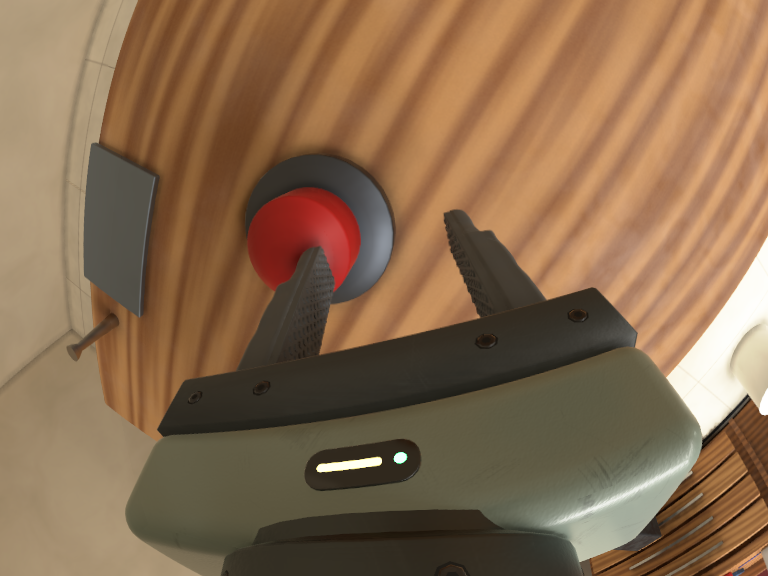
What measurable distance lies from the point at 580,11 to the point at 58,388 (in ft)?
7.785

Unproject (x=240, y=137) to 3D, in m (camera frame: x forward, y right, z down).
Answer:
(0.222, -0.104, -0.109)

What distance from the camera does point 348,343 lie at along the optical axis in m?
0.285

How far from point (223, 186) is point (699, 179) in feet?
1.205

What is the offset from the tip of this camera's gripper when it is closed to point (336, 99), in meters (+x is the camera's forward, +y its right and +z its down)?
(0.019, -0.033, -0.102)

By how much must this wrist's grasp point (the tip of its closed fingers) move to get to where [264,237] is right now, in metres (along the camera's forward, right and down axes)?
(0.004, -0.069, -0.008)

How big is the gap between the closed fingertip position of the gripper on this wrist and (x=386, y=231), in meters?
0.043

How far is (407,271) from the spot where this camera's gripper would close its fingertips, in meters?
0.067

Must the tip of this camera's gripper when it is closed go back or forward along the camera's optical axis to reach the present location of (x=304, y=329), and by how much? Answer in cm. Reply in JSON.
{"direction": "back", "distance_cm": 5.6}

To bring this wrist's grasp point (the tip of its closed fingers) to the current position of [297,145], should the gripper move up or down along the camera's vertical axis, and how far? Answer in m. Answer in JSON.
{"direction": "up", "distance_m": 0.077}

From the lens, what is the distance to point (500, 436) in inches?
1.86

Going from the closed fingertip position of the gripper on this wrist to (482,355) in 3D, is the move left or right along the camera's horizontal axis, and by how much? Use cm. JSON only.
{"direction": "right", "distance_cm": 1.7}

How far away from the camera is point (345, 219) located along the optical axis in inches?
7.94

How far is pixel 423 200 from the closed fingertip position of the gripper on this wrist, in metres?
0.061

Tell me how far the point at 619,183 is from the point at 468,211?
0.113 m

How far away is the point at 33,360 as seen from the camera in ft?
4.201

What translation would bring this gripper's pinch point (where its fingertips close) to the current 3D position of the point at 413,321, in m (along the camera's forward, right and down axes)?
(0.082, 0.021, 0.047)

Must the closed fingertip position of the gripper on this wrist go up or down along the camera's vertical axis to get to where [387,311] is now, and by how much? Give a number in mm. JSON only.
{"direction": "down", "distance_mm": 39}

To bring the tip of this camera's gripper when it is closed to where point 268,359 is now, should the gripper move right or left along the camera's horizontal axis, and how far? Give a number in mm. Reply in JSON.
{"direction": "left", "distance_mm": 38}

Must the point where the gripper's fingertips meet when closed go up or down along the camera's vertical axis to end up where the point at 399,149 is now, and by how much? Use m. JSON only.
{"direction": "up", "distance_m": 0.068}
